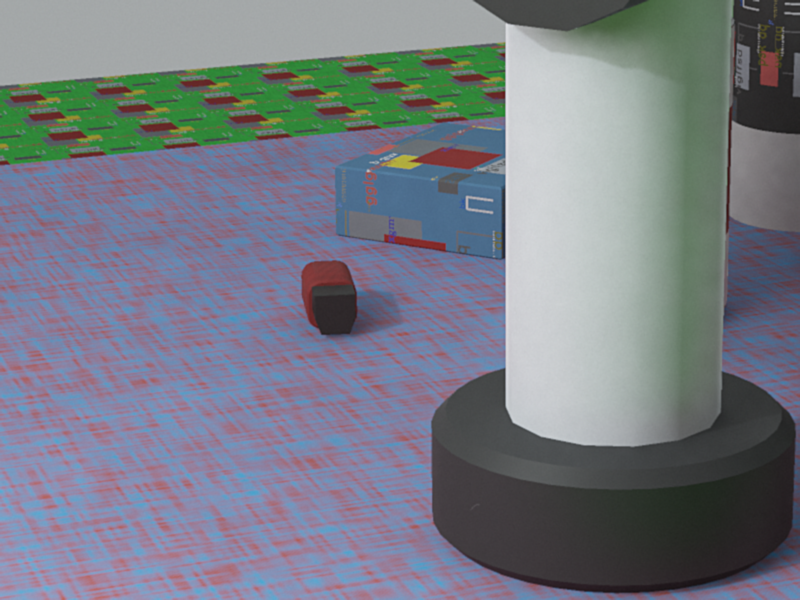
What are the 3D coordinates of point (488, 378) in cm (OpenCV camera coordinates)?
(2.6, 2.3, 70.8)

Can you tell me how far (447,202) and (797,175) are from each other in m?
0.142

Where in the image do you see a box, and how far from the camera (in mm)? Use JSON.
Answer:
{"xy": [429, 192], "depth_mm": 957}

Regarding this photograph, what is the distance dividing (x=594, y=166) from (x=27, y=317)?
1.041 ft

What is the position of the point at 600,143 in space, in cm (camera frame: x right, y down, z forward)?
(5.2, -4.0, 63.0)

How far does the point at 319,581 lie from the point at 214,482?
0.081 metres

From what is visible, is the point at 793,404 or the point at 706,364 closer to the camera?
the point at 706,364

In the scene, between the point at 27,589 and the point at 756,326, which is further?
the point at 756,326

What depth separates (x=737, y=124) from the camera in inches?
38.97

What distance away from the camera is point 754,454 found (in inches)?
25.61

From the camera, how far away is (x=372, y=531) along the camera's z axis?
0.690 meters

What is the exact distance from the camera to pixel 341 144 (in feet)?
3.725

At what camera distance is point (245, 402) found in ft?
2.611

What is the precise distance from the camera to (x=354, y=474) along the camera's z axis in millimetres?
733

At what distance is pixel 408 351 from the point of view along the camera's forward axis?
844 mm

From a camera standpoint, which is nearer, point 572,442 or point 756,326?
point 572,442

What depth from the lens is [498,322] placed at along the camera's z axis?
87.4cm

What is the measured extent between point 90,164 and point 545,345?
491 mm
